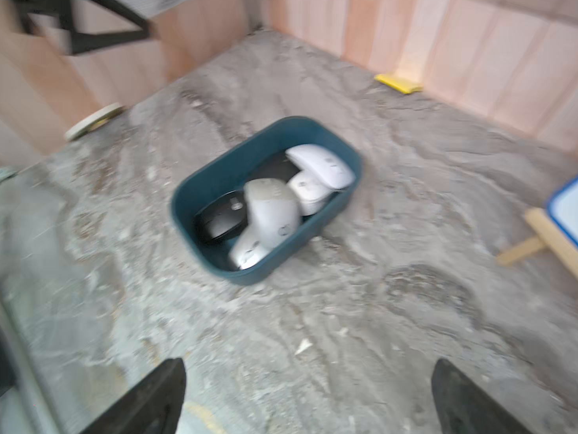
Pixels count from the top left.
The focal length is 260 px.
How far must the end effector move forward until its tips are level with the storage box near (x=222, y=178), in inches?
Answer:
12.5 in.
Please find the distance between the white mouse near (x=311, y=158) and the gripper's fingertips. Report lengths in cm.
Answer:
32.5 cm.
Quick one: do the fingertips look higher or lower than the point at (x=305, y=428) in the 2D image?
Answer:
Higher.
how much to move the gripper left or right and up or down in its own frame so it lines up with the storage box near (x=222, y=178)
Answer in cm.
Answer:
Left by 13.3 cm, down by 3.5 cm.
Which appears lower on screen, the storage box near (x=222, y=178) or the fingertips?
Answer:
The fingertips.
